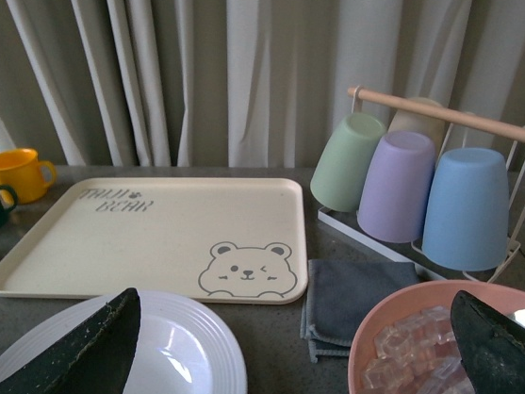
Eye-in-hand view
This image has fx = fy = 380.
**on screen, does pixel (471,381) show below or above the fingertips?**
below

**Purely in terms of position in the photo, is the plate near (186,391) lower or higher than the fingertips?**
lower

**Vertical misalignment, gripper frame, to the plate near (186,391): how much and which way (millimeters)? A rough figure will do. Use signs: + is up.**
-221

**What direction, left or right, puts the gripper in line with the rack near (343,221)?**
right

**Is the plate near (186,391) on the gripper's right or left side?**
left

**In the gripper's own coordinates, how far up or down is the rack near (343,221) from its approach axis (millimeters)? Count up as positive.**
-197

